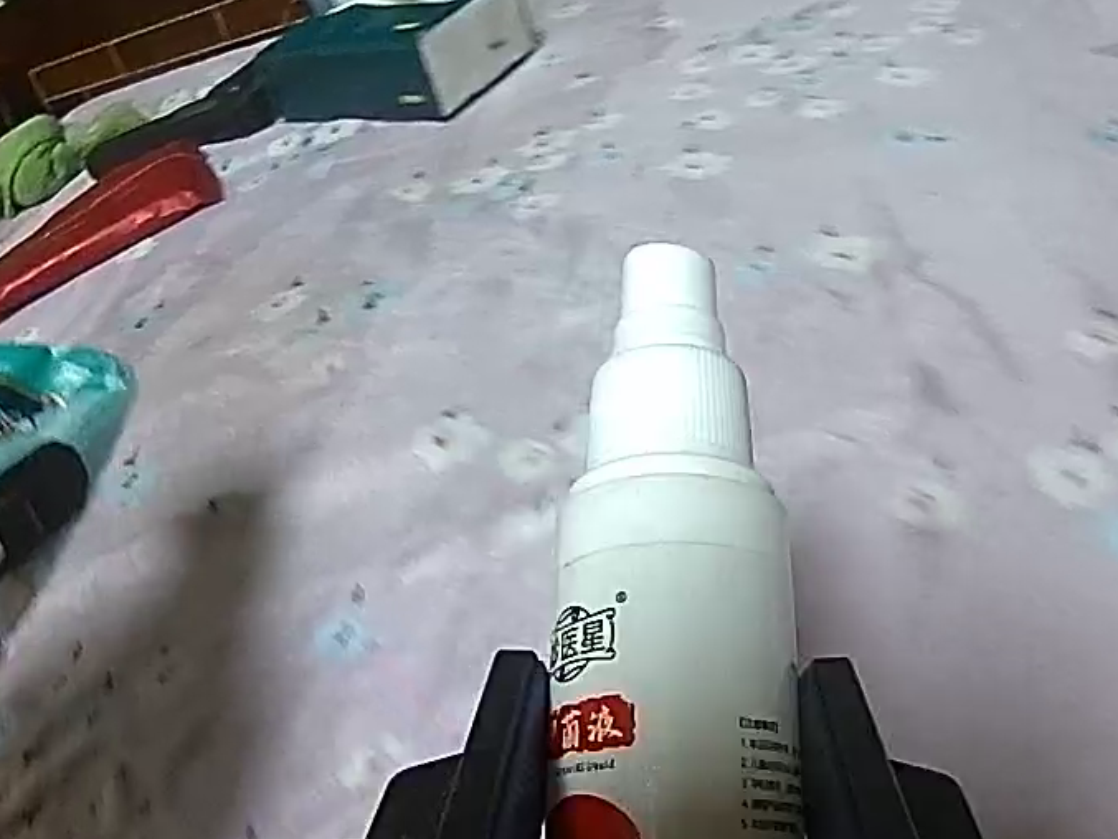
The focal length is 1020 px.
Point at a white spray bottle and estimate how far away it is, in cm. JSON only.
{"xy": [672, 601], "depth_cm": 11.4}
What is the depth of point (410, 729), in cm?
23.3
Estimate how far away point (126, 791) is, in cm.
23.3
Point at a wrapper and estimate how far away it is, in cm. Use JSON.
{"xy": [15, 413], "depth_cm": 20.5}
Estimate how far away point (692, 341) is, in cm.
14.0
